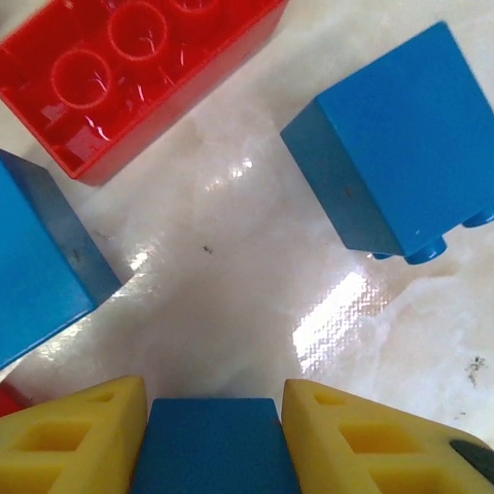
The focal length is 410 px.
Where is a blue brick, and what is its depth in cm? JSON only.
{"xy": [404, 154], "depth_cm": 8.2}
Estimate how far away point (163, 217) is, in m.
0.111
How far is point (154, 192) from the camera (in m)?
0.110
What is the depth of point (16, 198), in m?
0.078
